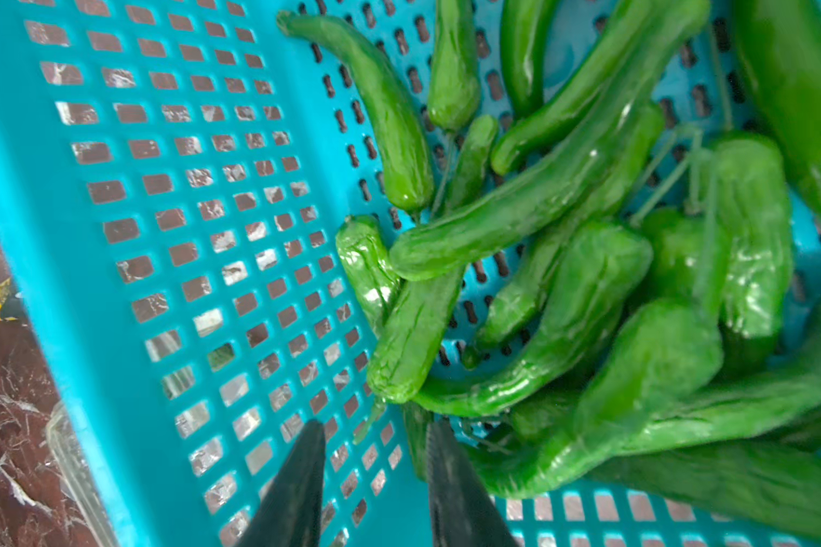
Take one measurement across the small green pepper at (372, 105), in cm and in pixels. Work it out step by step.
Actual span ~ 8.4 cm
Opposite edges: (315, 15), (432, 197)
Apparent span = sqrt((432 - 315)**2 + (197 - 15)**2) = 216 px
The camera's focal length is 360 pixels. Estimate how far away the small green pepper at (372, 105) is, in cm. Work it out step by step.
Depth = focal length * actual span / apparent span = 360 * 8.4 / 216 = 14.0 cm
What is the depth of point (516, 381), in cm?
11.2
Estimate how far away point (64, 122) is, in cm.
9.9
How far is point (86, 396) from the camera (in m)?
0.089
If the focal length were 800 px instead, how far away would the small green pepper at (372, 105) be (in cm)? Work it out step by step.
Depth = focal length * actual span / apparent span = 800 * 8.4 / 216 = 31.1 cm
